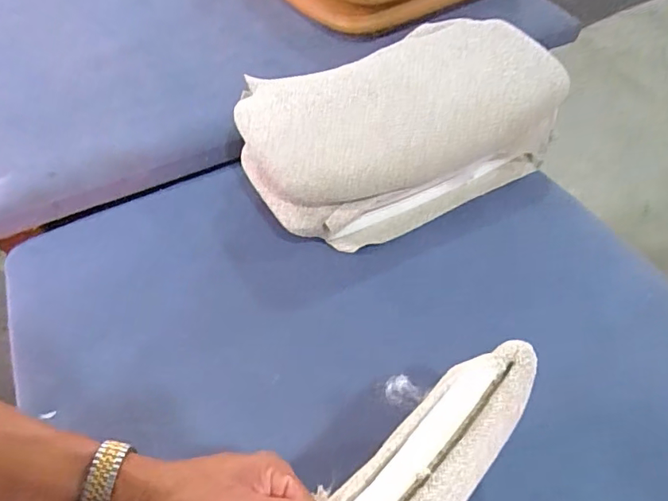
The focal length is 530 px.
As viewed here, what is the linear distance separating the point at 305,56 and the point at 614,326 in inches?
24.41

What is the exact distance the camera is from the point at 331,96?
67.3 cm

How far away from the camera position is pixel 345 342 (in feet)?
2.01

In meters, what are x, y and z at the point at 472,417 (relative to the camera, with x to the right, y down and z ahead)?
(0.094, 0.113, 0.359)

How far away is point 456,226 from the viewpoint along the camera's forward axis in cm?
69.9

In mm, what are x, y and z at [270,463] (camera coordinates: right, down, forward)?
(-40, 133, 327)

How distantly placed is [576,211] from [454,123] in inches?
8.20

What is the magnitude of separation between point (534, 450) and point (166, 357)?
0.42 meters

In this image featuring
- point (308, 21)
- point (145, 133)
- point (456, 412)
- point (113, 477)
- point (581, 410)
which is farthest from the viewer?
point (308, 21)

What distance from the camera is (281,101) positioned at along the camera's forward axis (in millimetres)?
676

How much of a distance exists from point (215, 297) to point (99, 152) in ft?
1.06

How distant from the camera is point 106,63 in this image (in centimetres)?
93.1

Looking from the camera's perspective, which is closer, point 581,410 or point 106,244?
point 581,410

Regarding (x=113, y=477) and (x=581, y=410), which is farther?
(x=581, y=410)

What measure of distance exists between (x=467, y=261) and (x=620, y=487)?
0.29 meters

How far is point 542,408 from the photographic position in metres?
0.57

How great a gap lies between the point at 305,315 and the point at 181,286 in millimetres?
180

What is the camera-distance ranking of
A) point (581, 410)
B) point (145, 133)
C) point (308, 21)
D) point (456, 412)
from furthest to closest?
1. point (308, 21)
2. point (145, 133)
3. point (581, 410)
4. point (456, 412)

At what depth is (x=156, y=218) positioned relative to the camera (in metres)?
0.75

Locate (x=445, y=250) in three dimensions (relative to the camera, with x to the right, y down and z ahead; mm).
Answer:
(143, 1, 682)

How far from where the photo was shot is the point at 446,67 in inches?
28.10

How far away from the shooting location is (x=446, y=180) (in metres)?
0.72
